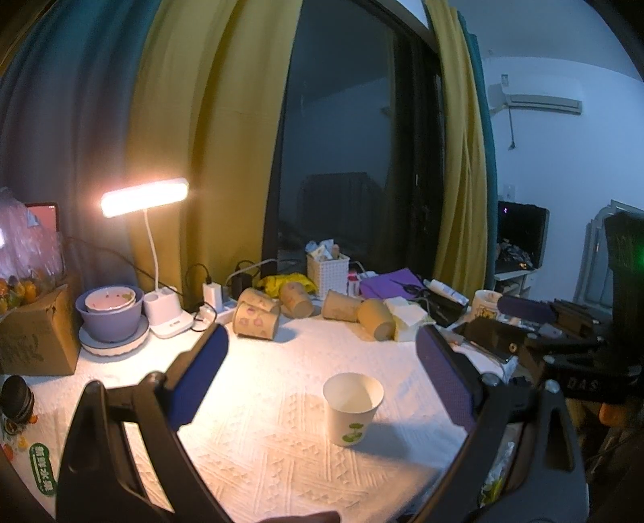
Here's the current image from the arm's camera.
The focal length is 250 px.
Query: I'd like the distance from the camera to the table located at 281,423. (in millimetres) Number only.
Result: 279
